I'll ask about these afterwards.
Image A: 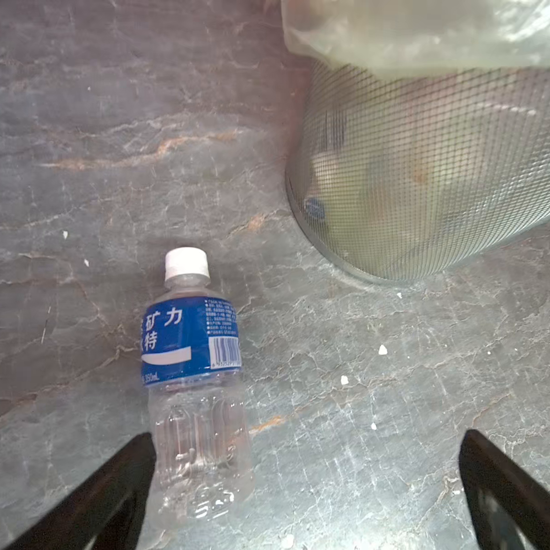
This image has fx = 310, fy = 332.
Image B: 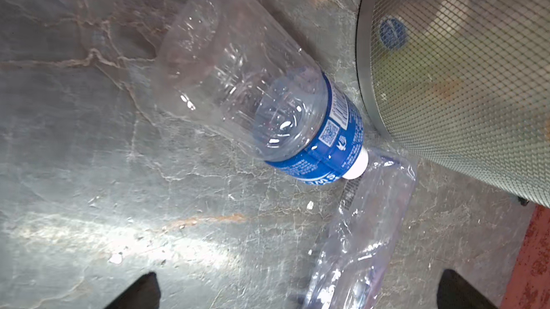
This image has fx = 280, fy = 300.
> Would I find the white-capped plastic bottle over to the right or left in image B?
right
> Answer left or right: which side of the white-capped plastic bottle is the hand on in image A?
right
